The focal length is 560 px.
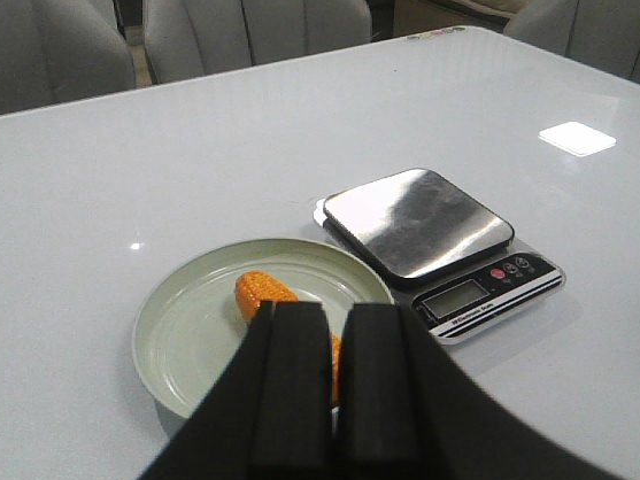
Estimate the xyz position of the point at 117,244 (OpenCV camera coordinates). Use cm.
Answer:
(-19.5, 0.3, 55.4)

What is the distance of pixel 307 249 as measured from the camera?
504 millimetres

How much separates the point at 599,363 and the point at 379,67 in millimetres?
639

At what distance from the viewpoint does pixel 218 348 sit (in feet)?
1.424

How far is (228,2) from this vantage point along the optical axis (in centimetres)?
115.4

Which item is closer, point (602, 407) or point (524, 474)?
point (524, 474)

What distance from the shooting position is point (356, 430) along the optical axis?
8.2 cm

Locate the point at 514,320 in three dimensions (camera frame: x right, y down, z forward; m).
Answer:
(0.161, 0.067, 0.468)

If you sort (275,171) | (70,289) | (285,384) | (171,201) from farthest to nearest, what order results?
(275,171), (171,201), (70,289), (285,384)

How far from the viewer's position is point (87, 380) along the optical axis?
16.64 inches

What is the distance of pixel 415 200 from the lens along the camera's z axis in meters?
0.542

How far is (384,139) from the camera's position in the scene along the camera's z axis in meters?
0.724

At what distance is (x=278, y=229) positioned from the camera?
0.571m

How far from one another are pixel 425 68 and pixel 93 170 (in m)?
0.551

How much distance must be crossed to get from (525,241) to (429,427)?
0.514m

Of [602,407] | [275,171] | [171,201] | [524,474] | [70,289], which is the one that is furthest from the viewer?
[275,171]

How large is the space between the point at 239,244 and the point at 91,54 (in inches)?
26.06

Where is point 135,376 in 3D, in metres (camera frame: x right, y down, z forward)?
(-0.135, 0.099, 0.425)

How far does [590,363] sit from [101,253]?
0.434 meters

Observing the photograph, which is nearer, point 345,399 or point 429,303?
point 345,399

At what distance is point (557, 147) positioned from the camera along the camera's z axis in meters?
0.705

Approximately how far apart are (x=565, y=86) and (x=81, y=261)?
73.2cm

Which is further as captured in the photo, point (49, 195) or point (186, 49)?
point (186, 49)
